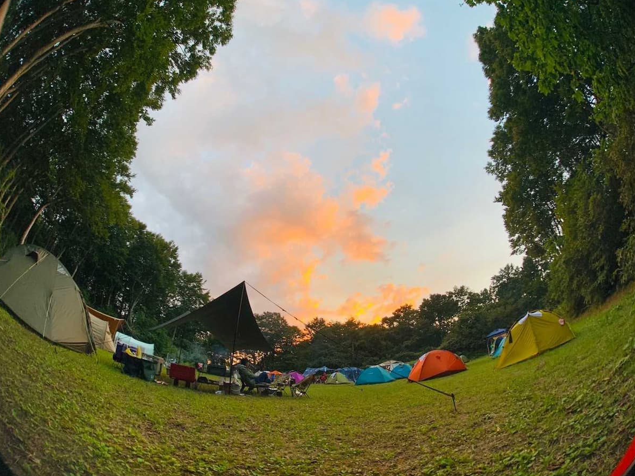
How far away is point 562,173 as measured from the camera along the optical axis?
716 inches

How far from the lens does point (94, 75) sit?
10329 millimetres

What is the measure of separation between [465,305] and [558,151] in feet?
153

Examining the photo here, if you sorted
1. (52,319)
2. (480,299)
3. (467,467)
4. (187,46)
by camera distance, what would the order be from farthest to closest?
(480,299) → (187,46) → (52,319) → (467,467)

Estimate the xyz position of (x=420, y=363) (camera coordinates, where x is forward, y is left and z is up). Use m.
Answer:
(15.99, -5.07, -6.17)

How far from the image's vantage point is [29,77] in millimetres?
10525

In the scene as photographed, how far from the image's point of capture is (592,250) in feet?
39.0

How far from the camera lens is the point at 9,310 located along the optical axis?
8.67m

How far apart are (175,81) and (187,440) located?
38.6 ft

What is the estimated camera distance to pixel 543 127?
610 inches

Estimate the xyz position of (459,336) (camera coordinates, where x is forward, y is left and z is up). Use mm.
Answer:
(39922, -17399, -12070)

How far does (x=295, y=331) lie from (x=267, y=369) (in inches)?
420

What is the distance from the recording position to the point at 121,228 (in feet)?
103

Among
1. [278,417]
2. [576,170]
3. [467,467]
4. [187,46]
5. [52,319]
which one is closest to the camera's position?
[467,467]

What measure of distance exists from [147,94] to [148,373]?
9245mm

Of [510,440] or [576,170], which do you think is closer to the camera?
[510,440]

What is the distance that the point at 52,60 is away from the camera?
1042 centimetres

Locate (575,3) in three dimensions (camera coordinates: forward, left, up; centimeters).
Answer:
(392, -312, 283)

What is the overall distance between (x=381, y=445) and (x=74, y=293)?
10.1m

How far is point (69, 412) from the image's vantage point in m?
4.03

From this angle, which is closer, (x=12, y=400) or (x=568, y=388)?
(x=12, y=400)

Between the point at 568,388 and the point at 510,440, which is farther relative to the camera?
the point at 568,388

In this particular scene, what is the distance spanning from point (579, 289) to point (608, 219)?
12.2 ft
